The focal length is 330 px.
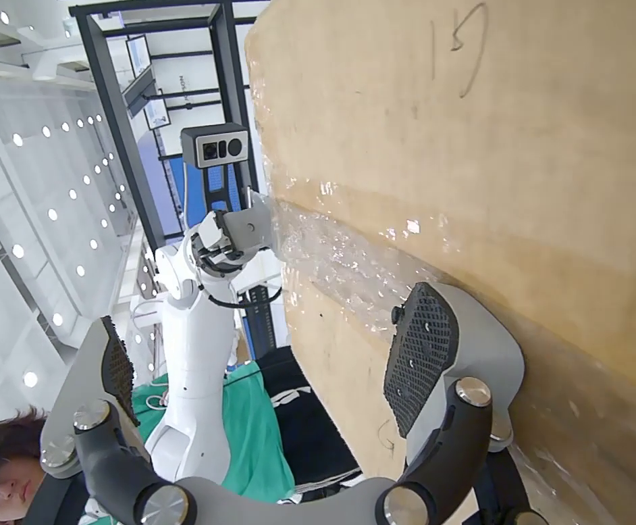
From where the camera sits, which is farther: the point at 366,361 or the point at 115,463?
the point at 366,361

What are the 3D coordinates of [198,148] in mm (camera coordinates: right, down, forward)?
(-123, -110, 325)

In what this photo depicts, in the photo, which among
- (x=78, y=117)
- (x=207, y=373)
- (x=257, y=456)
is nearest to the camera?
(x=207, y=373)

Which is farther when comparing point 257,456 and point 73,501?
point 257,456

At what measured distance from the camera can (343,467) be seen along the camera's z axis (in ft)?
2.42

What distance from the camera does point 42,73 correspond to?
13.899ft

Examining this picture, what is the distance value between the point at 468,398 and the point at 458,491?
0.80 inches

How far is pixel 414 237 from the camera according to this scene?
0.12 metres

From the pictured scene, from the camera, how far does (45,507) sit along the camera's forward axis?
59mm

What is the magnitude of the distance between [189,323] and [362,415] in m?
0.30

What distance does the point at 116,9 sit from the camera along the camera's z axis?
2.891ft

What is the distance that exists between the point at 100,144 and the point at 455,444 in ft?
21.54

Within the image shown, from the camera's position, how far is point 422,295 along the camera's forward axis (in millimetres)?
97

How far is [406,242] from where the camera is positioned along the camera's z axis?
11.9 cm

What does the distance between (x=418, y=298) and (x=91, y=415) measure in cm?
9.1

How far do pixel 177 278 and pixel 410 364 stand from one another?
1.220ft

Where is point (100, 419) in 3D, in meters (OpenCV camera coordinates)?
(-0.053, 0.038, 0.072)

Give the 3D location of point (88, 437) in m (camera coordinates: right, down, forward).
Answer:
(-0.053, 0.040, 0.067)

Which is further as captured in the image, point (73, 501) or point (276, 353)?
point (276, 353)

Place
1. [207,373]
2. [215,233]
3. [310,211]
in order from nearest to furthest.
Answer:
[310,211], [215,233], [207,373]

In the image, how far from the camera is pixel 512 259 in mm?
83

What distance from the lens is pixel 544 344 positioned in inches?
3.13
